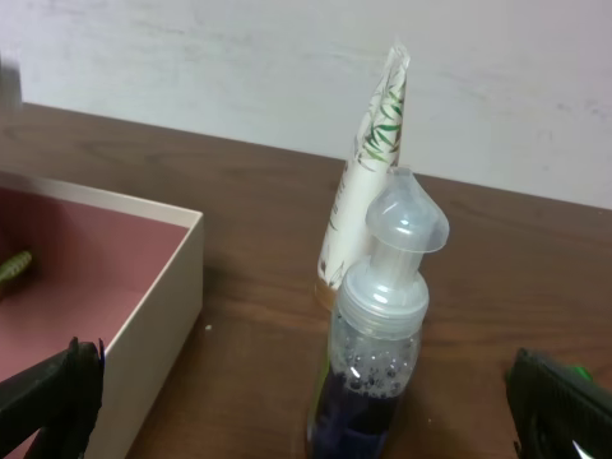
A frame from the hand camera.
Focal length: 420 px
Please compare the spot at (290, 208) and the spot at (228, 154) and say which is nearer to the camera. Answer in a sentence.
Of the spot at (290, 208) and the spot at (228, 154), the camera is closer to the spot at (290, 208).

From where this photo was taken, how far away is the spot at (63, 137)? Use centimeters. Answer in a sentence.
The range from the camera to the spot at (63, 137) is 53.5cm.

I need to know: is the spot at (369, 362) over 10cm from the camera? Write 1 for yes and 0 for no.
1

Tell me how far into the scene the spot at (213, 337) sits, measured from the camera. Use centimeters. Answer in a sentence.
Looking through the camera, the spot at (213, 337) is about 30.8cm away.

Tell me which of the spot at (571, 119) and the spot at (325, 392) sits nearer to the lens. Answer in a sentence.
From the camera's viewpoint, the closer of the spot at (571, 119) and the spot at (325, 392) is the spot at (325, 392).

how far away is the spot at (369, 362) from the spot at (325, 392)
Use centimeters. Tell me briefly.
The spot at (325, 392) and the spot at (369, 362) are 3.6cm apart.

